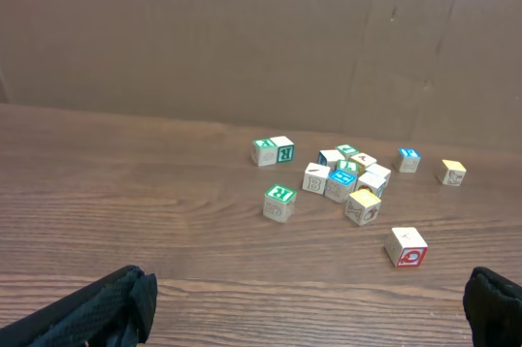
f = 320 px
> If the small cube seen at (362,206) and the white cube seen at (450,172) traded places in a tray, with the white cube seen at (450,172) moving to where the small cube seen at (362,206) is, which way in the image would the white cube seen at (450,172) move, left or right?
left
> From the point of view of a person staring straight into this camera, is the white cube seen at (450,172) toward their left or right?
left
